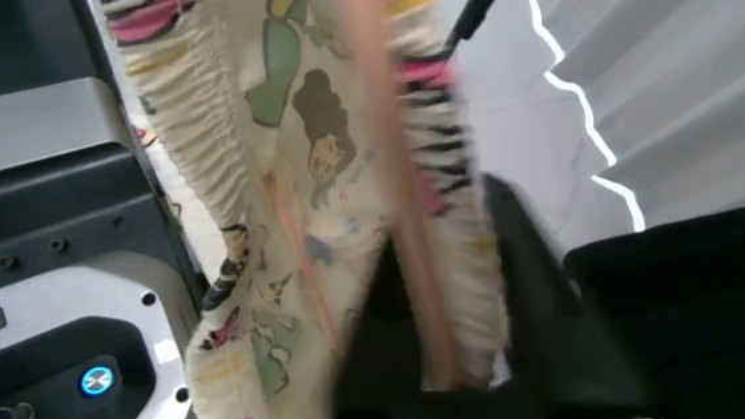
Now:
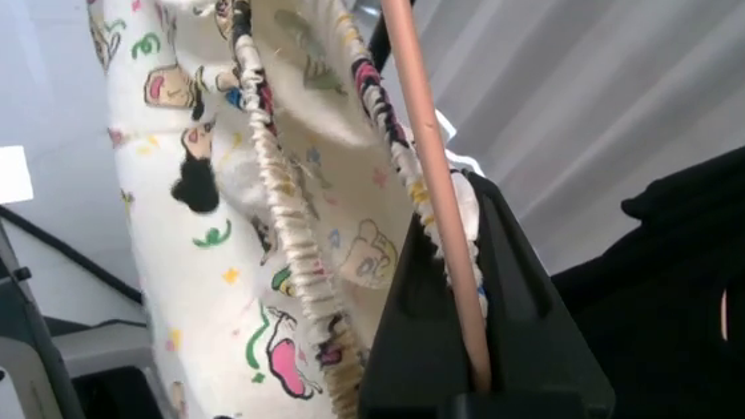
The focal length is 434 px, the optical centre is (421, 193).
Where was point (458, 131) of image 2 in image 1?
[567, 55]
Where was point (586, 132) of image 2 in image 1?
[732, 63]
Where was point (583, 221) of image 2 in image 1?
[705, 168]
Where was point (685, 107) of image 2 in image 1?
out of view
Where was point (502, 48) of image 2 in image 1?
out of view
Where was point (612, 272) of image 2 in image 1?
out of view
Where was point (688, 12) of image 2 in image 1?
out of view
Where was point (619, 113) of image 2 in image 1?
out of view
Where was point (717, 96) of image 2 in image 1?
out of view
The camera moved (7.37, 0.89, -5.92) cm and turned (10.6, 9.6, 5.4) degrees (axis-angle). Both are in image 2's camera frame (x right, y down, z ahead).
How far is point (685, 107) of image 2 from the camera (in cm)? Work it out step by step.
Match in image 1: out of view, so can't triangulate
Depth ≈ 107.8 cm
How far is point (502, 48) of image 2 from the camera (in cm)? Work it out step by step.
Match in image 1: out of view, so can't triangulate
Depth ≈ 148.5 cm
